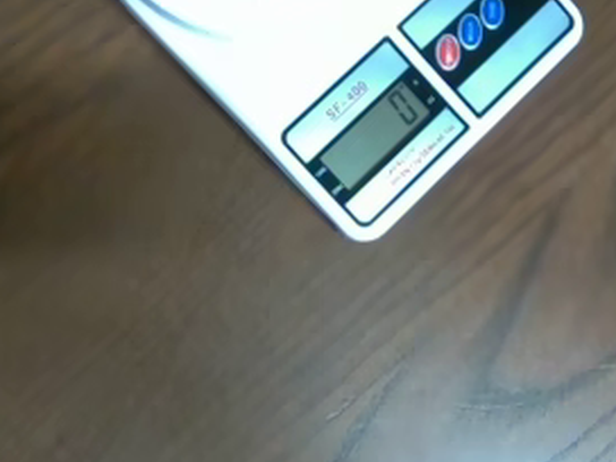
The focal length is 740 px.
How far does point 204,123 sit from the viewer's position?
0.338 metres

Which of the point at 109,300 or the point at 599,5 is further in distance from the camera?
the point at 599,5

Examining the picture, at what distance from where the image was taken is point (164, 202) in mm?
331

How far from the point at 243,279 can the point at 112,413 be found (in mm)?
81

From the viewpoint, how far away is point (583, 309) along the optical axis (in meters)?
0.342

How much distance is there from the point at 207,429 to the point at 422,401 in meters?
0.096

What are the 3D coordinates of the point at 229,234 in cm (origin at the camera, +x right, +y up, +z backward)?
(-3.6, -0.2, -33.2)

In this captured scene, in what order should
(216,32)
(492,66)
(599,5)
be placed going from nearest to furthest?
1. (216,32)
2. (492,66)
3. (599,5)

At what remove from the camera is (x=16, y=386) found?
314 millimetres

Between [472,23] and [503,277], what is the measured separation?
0.116 meters

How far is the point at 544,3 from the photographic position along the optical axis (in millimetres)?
342

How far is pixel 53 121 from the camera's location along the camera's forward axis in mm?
332

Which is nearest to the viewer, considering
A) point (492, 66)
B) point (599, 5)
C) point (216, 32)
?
point (216, 32)

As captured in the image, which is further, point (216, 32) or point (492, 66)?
point (492, 66)

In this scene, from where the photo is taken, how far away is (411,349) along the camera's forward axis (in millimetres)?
332

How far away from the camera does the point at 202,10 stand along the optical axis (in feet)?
1.020

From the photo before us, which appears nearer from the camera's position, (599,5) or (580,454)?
(580,454)

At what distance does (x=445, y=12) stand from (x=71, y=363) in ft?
0.746

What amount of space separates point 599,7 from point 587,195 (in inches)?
3.70

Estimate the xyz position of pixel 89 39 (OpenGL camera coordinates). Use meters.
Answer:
(-0.102, 0.089, -0.339)

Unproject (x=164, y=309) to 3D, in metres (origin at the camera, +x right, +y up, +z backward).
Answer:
(-0.064, -0.035, -0.324)

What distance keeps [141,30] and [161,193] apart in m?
0.078

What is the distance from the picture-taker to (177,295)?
0.326 meters
